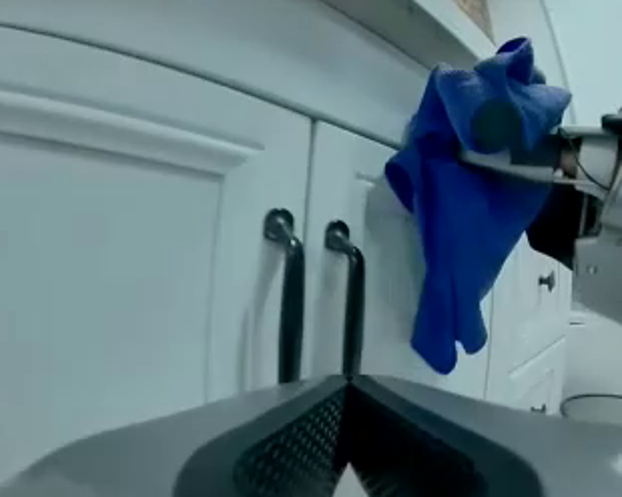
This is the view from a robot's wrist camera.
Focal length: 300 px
The camera's distance to the cloth near (474, 205) comes out to 18.3 centimetres.
When the spot at (139, 29) and the spot at (466, 189) are compared by distance to the camera, the closer is the spot at (139, 29).
The camera's distance to the spot at (502, 299) comes out to 31.4 centimetres.
The spot at (566, 35) and the cloth near (474, 205) are 184.6 centimetres apart.
Looking at the spot at (342, 383) and the spot at (566, 35), what sits nearer the lens is the spot at (342, 383).
The scene depth at the spot at (336, 323) is 18.4 centimetres.
The distance between the lens and the spot at (261, 347) is 16.2 centimetres.
